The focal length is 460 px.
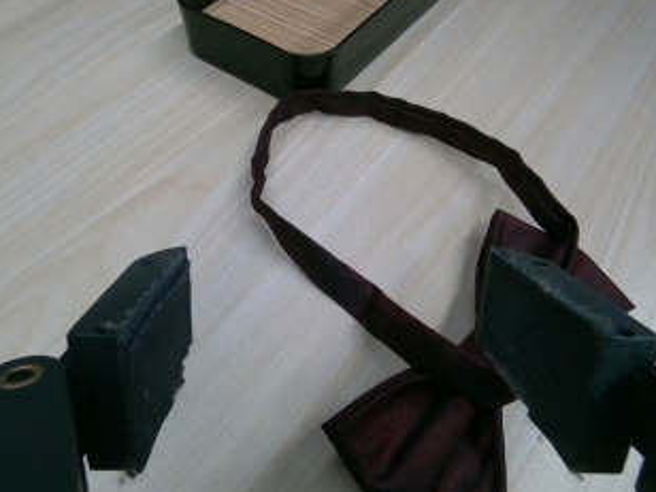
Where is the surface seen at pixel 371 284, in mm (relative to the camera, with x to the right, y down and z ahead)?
(16, 14, 174)

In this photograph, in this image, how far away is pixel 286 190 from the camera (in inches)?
8.16

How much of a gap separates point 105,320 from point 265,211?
12.5 cm

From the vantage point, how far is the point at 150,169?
8.25 inches

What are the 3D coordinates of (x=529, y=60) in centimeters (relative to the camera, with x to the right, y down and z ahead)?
(11.2, -10.4, 26.6)

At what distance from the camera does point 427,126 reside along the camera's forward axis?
0.740ft

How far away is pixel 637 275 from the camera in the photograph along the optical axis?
194mm

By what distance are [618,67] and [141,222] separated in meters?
0.267

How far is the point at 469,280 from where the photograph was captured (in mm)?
188

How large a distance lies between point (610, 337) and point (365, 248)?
0.127 m

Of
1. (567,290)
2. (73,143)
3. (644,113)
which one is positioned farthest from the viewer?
(644,113)

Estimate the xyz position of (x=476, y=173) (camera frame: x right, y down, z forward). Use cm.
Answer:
(6.8, -3.3, 21.9)

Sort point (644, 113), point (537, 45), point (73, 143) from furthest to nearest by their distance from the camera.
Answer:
1. point (537, 45)
2. point (644, 113)
3. point (73, 143)

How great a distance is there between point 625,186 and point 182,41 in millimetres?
241

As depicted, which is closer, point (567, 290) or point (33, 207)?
point (567, 290)

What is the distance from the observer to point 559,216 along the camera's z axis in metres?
0.182

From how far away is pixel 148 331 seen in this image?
7.3cm

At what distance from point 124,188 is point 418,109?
0.464ft

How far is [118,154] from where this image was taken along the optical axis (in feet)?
0.700

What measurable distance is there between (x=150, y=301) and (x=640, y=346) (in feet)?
0.248

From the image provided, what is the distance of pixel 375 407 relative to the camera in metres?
0.150

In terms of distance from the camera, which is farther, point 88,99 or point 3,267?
point 88,99

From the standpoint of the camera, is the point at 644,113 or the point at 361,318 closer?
the point at 361,318
